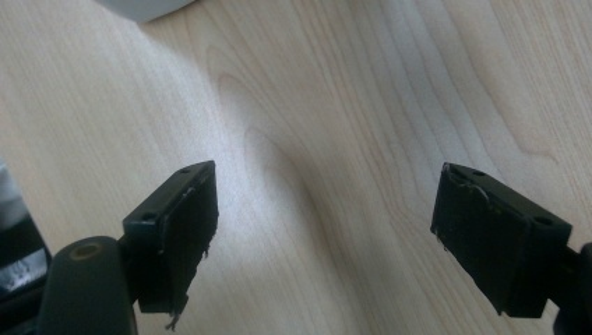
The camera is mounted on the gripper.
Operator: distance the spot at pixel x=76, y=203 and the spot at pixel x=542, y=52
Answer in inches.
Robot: 10
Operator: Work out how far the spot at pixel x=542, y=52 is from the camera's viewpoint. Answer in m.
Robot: 0.14
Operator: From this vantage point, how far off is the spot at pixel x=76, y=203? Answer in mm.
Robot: 160
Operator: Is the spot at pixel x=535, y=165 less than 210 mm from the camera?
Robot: yes
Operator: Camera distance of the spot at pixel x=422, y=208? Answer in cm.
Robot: 15
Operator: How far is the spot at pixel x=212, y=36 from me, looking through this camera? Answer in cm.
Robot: 15
